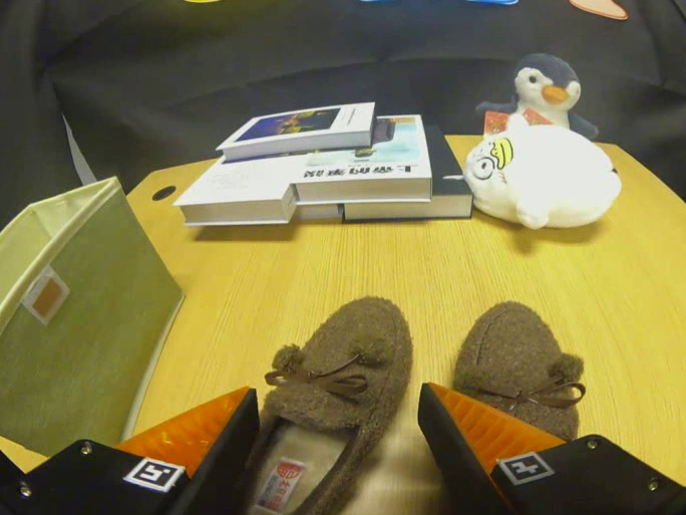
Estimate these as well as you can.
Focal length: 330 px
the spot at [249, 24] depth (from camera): 0.507 m
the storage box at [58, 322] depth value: 0.168 m
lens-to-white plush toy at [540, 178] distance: 0.293 m
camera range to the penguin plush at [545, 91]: 0.325 m
